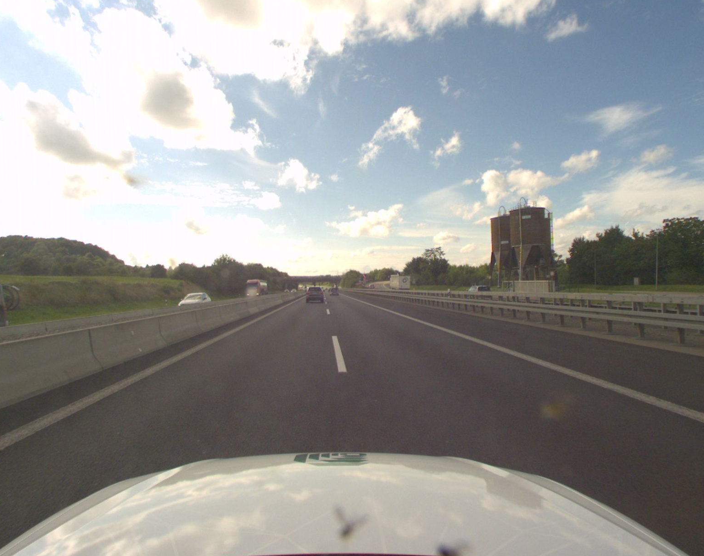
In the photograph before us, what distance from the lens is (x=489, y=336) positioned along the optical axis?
13.2 m

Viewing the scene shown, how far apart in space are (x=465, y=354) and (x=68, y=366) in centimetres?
770

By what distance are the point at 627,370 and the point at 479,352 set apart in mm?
2942

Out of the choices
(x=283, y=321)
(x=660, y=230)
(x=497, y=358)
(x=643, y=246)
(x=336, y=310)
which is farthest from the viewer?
(x=643, y=246)

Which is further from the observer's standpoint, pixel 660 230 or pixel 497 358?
pixel 660 230

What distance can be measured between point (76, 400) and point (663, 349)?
11571 mm

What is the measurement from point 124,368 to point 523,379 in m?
8.22

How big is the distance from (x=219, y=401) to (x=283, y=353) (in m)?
4.37

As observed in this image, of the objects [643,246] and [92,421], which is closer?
[92,421]

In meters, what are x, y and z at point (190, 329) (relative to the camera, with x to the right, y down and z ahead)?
(-5.29, 1.67, 14.01)

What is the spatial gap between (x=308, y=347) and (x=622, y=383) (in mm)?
6820

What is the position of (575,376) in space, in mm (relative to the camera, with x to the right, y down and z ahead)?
(3538, 1571, 7334)

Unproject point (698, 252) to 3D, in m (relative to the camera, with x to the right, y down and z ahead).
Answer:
(45.51, -3.25, 61.98)

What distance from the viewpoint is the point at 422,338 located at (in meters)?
13.2

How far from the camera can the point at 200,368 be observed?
8.45 meters

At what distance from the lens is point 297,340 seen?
12.8 metres

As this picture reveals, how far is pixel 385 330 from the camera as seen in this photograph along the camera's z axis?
1535cm

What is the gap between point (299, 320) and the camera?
67.4 feet

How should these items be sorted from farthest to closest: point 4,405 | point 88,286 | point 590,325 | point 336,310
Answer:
point 88,286, point 336,310, point 590,325, point 4,405

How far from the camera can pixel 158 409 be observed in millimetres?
5465

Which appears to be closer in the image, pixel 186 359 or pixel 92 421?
pixel 92 421

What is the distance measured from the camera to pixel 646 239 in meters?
76.8

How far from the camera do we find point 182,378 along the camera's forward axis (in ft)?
24.1
